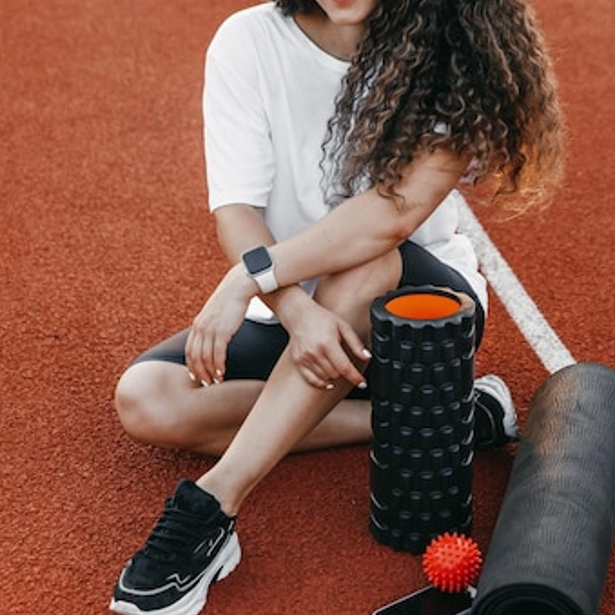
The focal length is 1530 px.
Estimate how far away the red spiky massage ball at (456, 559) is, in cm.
387.1
